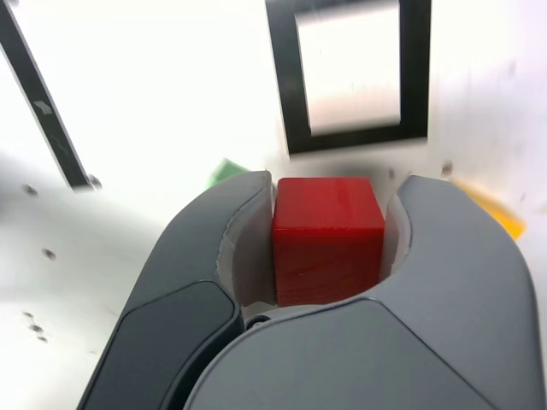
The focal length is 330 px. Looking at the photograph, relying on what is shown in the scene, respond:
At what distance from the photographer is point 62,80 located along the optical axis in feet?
0.792

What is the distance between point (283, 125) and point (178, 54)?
8.6 cm

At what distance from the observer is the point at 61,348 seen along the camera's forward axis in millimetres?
384

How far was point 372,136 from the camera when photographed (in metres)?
0.235

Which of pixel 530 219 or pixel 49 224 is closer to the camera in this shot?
pixel 530 219

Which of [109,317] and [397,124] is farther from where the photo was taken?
[109,317]

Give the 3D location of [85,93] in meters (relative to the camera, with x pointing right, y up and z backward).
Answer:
(-0.136, 0.083, -0.244)

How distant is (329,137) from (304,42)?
0.214ft

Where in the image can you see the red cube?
[327, 240]

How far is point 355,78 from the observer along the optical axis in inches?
8.62

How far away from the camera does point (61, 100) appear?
0.815 ft

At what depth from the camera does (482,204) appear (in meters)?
0.248

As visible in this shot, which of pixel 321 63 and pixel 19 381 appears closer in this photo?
pixel 321 63

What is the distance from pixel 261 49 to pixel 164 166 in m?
0.116

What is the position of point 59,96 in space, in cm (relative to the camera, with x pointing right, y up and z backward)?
(-15.8, 8.2, -24.7)

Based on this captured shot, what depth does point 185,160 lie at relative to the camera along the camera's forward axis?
0.850 feet

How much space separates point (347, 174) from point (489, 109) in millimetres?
101

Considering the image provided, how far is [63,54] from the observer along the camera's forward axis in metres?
0.233
